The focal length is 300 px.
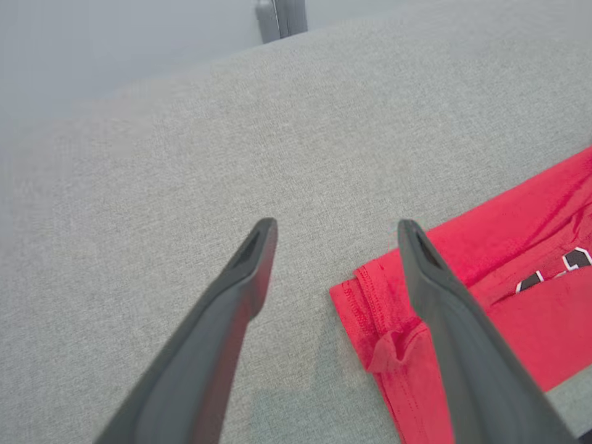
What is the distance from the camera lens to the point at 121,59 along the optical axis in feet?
2.03

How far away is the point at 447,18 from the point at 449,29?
0.089 feet

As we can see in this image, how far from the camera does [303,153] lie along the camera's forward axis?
0.30 meters

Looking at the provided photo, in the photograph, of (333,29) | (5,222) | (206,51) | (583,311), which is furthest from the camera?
(206,51)

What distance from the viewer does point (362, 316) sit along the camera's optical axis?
231 mm

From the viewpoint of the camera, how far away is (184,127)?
33.3 cm

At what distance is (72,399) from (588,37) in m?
0.68

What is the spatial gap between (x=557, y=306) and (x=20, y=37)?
846 mm

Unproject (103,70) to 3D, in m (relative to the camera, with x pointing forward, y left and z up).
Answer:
(0.625, 0.386, 0.306)

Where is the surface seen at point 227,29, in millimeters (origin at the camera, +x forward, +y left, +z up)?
(636, 145, 411)

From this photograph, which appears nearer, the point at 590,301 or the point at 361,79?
the point at 590,301

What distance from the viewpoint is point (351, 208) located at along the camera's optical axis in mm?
274

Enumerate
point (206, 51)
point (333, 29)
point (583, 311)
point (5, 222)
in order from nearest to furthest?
1. point (583, 311)
2. point (5, 222)
3. point (333, 29)
4. point (206, 51)

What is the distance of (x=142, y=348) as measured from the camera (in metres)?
0.26

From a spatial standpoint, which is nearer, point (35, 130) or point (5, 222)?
point (5, 222)

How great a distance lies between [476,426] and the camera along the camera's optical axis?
5.2 cm

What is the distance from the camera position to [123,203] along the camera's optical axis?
30.7 centimetres

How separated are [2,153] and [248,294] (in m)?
0.45

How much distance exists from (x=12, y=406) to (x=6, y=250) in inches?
5.66

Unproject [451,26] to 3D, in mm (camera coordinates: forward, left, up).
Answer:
(352, -198, 252)

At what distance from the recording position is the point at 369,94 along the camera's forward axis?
0.32 metres

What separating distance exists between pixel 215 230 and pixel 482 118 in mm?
292

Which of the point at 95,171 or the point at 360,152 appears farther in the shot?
the point at 95,171
